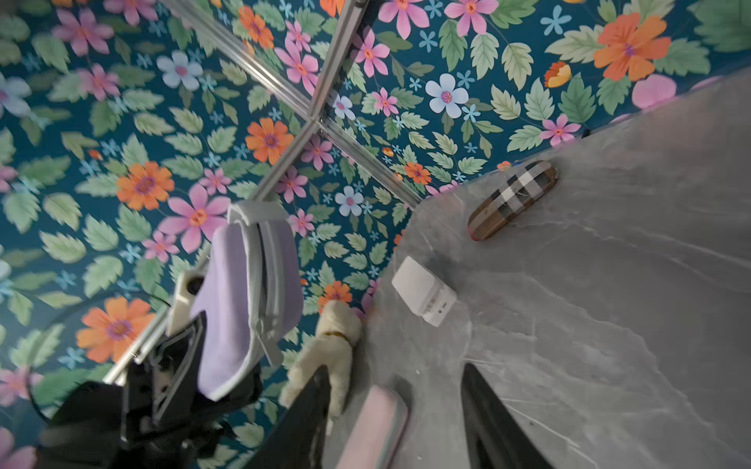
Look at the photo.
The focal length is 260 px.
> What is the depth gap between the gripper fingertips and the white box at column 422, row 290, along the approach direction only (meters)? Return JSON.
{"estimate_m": 0.290}
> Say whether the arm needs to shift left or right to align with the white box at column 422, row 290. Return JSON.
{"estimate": "right"}
